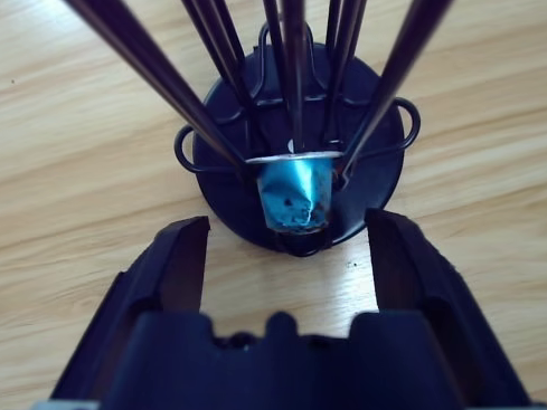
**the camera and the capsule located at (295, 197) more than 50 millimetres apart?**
yep

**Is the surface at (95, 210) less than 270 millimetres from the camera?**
yep

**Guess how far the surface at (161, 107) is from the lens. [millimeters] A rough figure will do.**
About 193 millimetres from the camera.

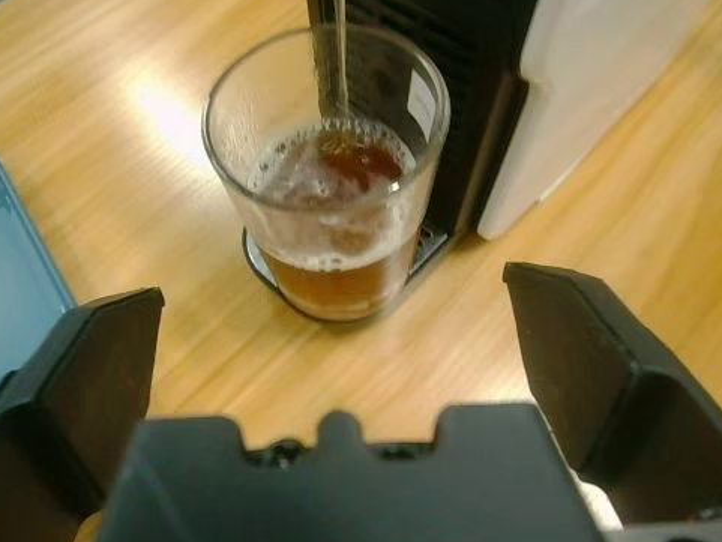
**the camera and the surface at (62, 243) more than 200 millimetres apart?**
yep

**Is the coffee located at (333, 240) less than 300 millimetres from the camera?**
yep

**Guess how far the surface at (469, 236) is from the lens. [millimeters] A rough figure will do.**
About 243 millimetres from the camera.

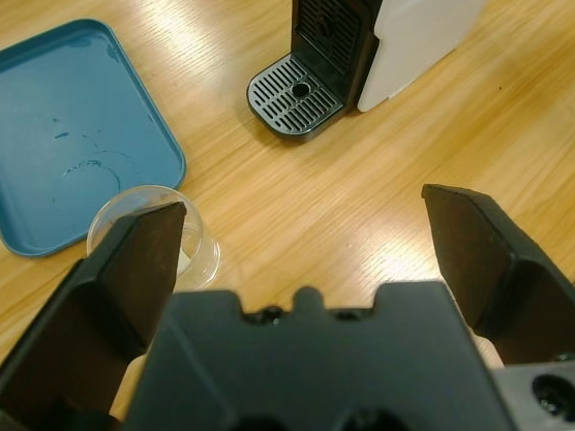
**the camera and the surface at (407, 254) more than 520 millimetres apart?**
nope

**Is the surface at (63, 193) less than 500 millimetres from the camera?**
yep

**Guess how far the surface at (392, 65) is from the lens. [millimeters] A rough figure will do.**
About 288 millimetres from the camera.

